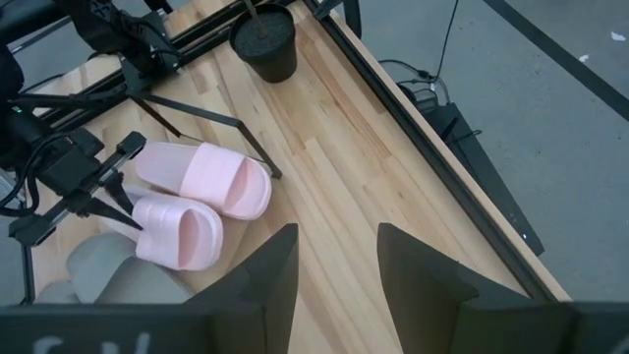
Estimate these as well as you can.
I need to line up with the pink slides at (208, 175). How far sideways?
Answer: Around 16.4 centimetres left.
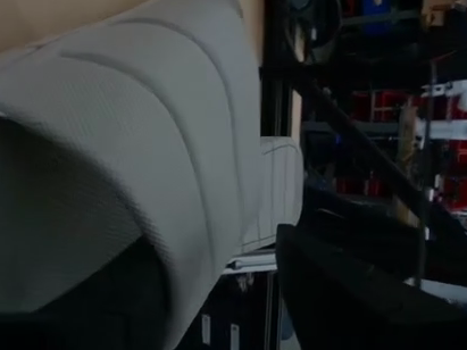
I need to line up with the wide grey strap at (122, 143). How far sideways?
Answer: Around 2.6 centimetres left.
